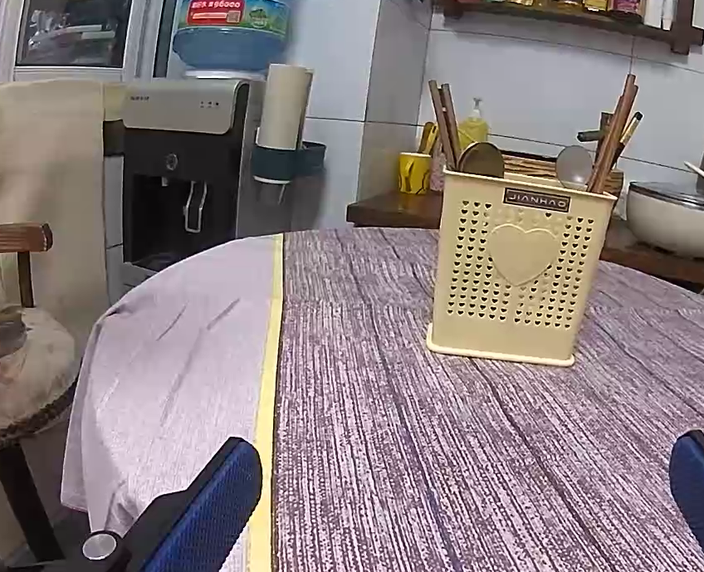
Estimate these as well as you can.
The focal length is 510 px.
Calculate the distance from the surface at (233,120) to the cream perforated utensil holder located at (513,267). Going straight from the surface at (233,120) to the cream perforated utensil holder located at (513,267) covers 694 millimeters.
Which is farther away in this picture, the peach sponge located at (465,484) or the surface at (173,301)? I can't tell, because I don't see any peach sponge.
Point to the round table. (464,483)
With the white pan located at (688,222) as zero, what's the depth of the surface at (74,310)? The depth gap between the white pan located at (688,222) and the farther surface at (74,310) is 179 millimeters.
